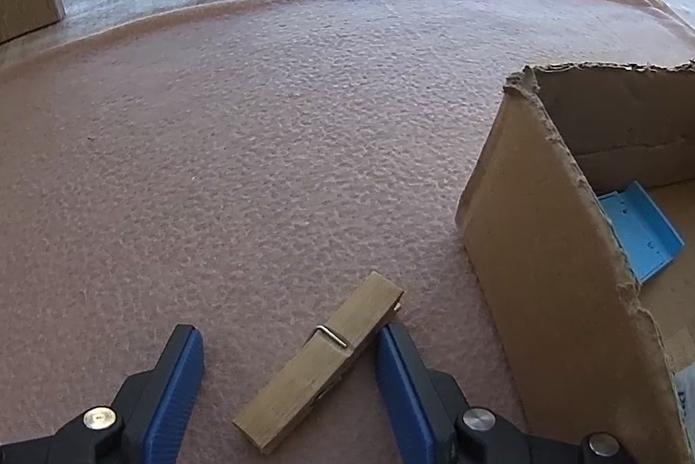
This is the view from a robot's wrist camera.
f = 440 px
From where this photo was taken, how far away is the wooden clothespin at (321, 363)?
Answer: 11.3 centimeters.
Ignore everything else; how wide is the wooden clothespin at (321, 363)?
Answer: 1.4 centimeters.
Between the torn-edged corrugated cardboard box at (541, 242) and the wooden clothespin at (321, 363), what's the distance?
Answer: 6.4 centimeters.
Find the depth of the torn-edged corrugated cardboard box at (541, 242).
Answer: 9.1 centimeters.
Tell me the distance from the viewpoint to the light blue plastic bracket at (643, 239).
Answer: 12.2 centimeters.
